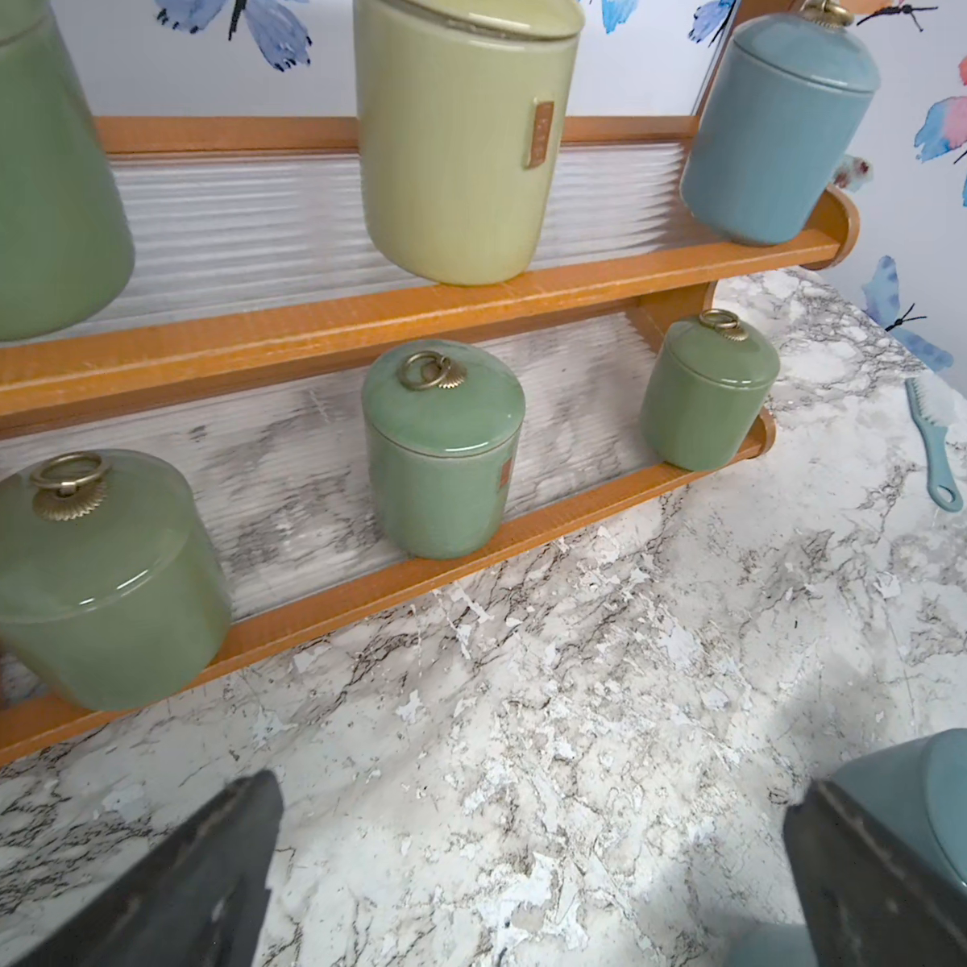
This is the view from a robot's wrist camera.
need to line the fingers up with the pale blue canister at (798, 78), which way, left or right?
Right, no doubt.
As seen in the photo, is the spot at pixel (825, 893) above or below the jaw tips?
In the photo, the spot at pixel (825, 893) is below the jaw tips.
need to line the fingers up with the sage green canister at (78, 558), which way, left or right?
Left, no doubt.
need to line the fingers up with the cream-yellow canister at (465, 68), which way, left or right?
Left, no doubt.
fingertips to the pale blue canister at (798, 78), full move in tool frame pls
Using the gripper's own axes, the move from the fingertips to the pale blue canister at (798, 78) is 12.3 cm to the right, 13.4 cm up and 23.7 cm forward.
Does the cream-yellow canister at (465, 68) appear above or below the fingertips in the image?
The cream-yellow canister at (465, 68) appears above the fingertips in the image.
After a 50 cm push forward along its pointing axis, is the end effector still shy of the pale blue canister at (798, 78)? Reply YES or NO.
NO.
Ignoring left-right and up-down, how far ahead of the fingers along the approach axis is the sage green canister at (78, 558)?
9.4 cm from the fingertips.
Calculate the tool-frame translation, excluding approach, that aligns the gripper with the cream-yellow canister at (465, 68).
It's 2.0 cm to the left and 12.2 cm up.
